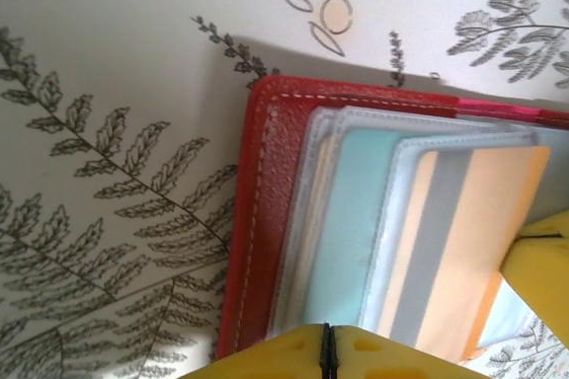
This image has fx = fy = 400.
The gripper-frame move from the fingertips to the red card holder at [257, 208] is 0.02 m left, 0.03 m up and 0.01 m forward.
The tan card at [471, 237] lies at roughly 0.12 m from the camera.
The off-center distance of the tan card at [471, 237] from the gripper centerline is 0.04 m right.
